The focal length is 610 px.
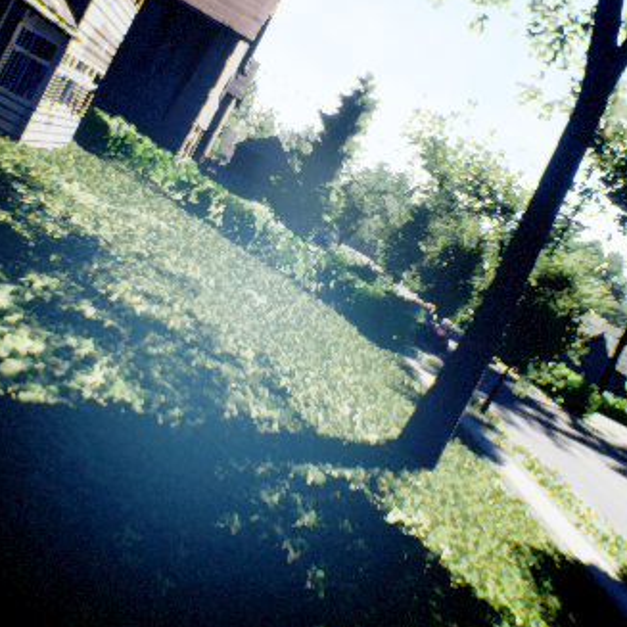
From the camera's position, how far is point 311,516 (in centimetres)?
636

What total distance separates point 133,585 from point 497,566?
22.4 ft

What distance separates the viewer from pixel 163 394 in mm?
6569

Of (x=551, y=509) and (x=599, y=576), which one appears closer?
(x=599, y=576)

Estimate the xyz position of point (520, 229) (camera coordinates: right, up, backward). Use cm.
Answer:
(376, 159, -1125)

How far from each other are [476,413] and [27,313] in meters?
17.5

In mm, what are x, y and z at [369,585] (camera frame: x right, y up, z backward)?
(480, -2381, -5911)

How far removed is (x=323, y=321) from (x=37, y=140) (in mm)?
9652

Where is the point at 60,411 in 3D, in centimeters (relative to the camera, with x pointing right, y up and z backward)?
(-202, -75, -496)

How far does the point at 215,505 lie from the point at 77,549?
5.05 feet

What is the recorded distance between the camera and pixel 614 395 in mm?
51703

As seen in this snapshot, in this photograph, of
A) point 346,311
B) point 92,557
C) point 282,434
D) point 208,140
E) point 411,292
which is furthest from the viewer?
point 411,292

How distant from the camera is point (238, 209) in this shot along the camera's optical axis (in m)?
23.0

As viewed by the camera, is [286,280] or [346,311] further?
[346,311]

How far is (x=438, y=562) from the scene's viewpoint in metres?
7.80

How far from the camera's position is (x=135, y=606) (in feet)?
12.0

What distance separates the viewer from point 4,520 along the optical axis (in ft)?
11.6

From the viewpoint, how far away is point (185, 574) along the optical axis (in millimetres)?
4190

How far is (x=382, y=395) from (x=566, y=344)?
7787 millimetres

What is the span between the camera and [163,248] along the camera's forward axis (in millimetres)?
13272

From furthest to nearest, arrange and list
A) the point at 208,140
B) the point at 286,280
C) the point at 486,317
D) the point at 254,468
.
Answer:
the point at 208,140 > the point at 286,280 > the point at 486,317 > the point at 254,468

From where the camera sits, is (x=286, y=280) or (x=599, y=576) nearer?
(x=599, y=576)

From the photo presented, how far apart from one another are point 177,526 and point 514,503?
10.7 meters
